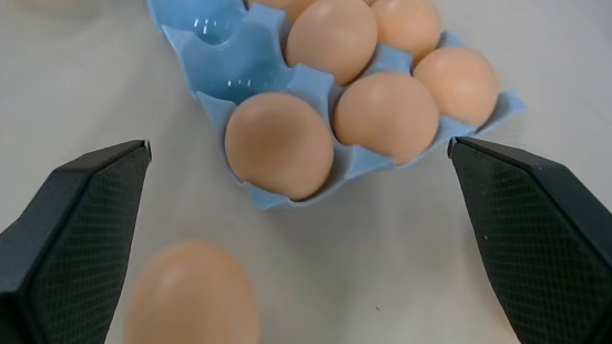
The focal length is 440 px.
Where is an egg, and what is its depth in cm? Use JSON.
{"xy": [278, 139], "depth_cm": 16.5}
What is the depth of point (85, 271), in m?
0.068
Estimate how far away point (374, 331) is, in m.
0.153
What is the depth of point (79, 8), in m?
0.276
